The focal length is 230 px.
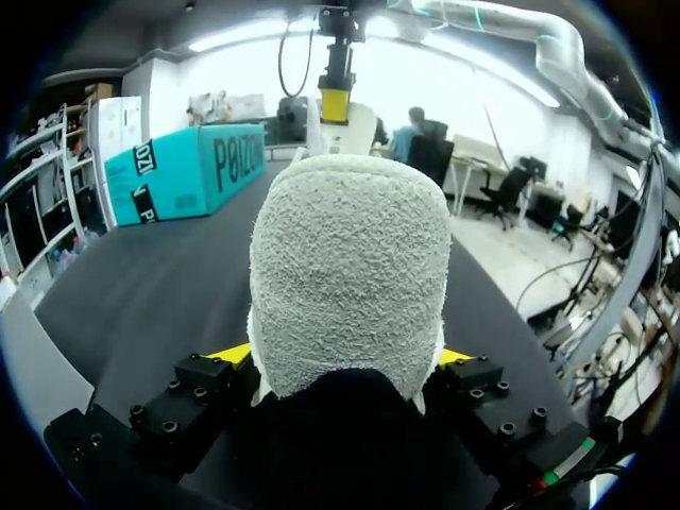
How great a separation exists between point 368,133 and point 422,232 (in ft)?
0.583

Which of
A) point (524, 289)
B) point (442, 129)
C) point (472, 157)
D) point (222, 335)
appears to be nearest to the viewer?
point (222, 335)

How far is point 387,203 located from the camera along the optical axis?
6.1 centimetres

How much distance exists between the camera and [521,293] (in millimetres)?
1359

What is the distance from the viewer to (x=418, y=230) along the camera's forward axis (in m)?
0.063

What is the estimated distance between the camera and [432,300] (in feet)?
0.227

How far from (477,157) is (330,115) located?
3738mm

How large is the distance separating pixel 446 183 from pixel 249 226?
338.8 cm

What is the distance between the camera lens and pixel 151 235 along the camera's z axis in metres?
0.274

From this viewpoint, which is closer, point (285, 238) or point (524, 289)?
point (285, 238)

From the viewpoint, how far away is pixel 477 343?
0.142m

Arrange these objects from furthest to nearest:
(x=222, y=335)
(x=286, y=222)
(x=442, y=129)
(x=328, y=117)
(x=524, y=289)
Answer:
(x=442, y=129) > (x=524, y=289) > (x=328, y=117) > (x=222, y=335) > (x=286, y=222)

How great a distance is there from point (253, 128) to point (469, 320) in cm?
62.7

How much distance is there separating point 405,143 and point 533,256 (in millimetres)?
1962

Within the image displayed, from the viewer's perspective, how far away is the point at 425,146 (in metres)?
1.710

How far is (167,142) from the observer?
0.247 m

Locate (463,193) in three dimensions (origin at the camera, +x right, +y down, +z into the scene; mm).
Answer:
(1663, -923, 2642)

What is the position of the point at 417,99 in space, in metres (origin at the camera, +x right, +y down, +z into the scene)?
(1.074, -2.319, 2.461)

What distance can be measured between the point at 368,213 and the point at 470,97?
12.954ft

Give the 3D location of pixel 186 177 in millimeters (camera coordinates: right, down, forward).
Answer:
(-257, -139, 288)

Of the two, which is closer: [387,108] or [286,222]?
[286,222]

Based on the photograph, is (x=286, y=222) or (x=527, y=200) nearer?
(x=286, y=222)

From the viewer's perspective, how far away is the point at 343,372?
68 millimetres
